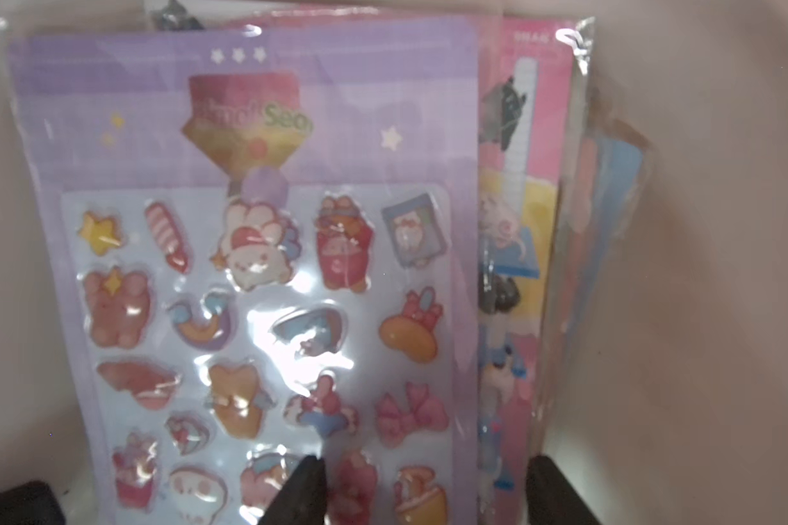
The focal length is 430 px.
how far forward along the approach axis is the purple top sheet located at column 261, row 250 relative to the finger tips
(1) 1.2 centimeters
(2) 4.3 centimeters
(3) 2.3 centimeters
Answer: (3)
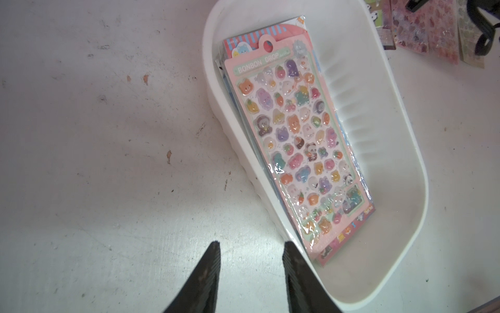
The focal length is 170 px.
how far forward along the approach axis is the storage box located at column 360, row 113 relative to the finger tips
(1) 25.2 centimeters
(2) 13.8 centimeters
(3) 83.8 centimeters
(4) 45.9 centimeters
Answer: (2)
